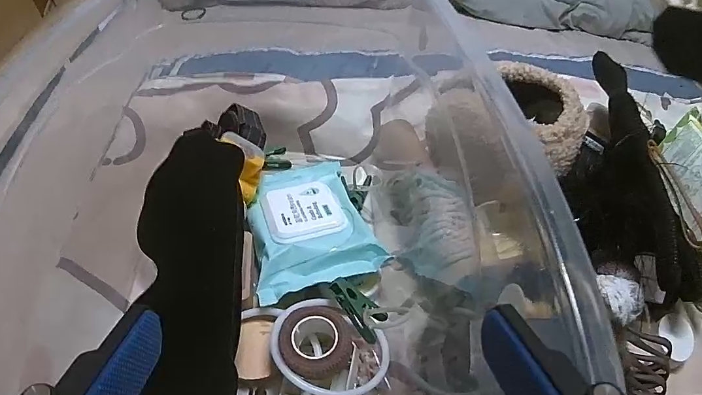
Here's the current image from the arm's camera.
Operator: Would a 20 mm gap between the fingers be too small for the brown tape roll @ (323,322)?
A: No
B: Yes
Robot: B
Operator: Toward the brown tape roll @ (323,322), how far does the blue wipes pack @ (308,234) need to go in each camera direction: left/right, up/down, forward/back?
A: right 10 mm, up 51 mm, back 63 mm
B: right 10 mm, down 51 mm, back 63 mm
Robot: B
